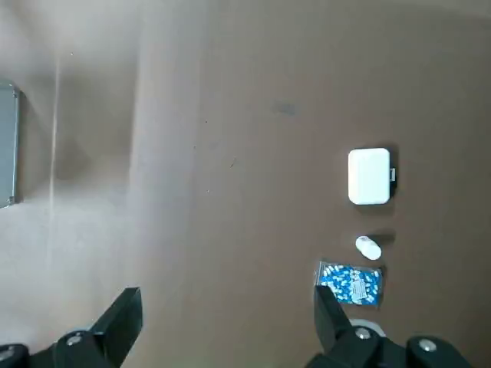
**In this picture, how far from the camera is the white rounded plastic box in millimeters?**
572

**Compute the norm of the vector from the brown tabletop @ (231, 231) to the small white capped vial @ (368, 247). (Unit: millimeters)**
276

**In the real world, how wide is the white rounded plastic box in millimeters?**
103

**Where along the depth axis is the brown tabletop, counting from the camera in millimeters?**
626

